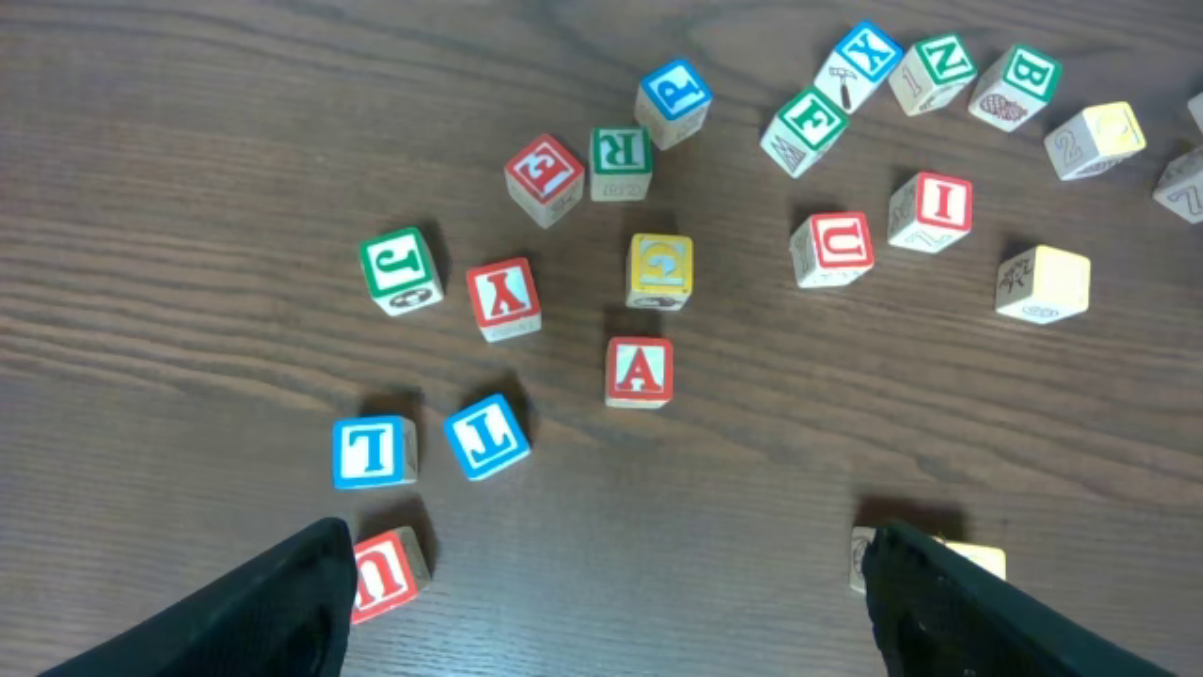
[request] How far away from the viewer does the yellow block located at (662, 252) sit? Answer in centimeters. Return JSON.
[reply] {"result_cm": 30.2}
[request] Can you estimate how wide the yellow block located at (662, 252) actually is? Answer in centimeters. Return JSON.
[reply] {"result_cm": 3.1}
